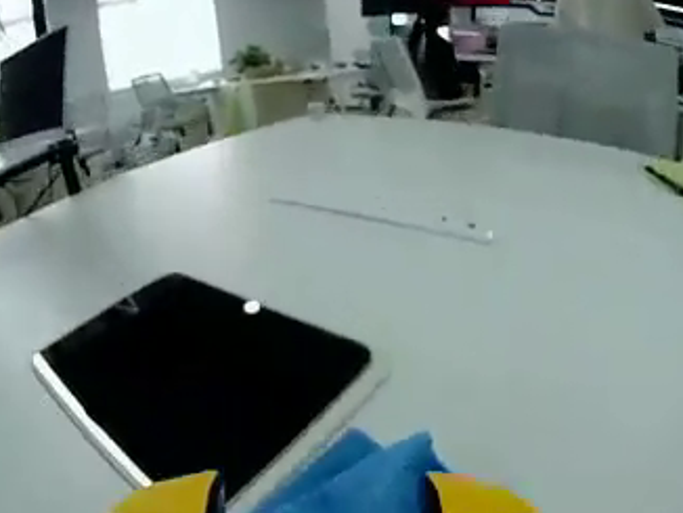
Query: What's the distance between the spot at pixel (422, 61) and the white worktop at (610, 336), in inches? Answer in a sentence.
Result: From the spot at pixel (422, 61) to the white worktop at (610, 336) it is 90 inches.
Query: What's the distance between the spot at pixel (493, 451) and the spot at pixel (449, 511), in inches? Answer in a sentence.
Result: From the spot at pixel (493, 451) to the spot at pixel (449, 511) it is 5 inches.
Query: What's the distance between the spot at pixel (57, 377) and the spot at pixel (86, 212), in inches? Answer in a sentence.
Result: From the spot at pixel (57, 377) to the spot at pixel (86, 212) it is 18 inches.
